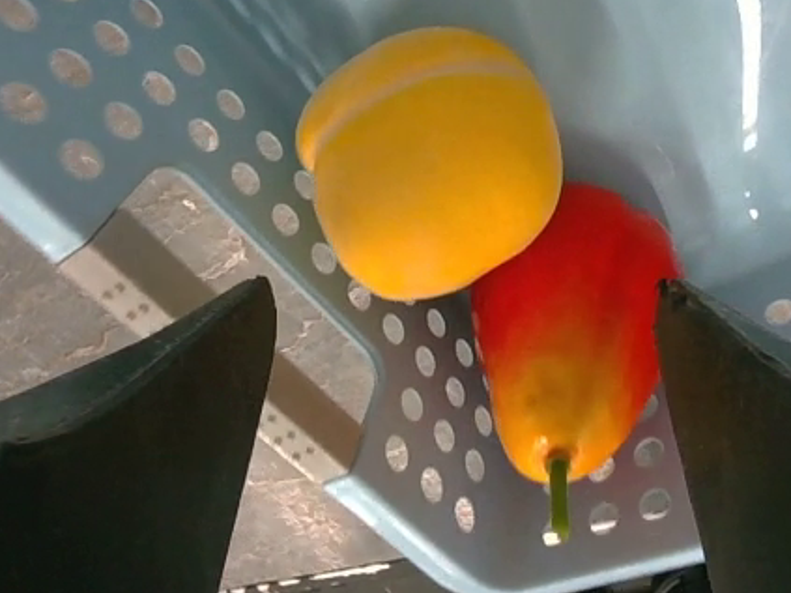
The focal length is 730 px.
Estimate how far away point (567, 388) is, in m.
0.164
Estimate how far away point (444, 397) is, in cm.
20.5
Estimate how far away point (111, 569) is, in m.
0.082
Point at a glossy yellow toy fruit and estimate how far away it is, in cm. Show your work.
Pixel: (427, 143)
Opposite edges: (322, 224), (542, 92)
Apparent size = √((542 - 322)² + (224 - 92)²) = 257 px
Physical size ≈ 5.7 cm
Distance from the camera = focal length · physical size / apparent size = 730 · 5.7 / 257 = 16.2 cm
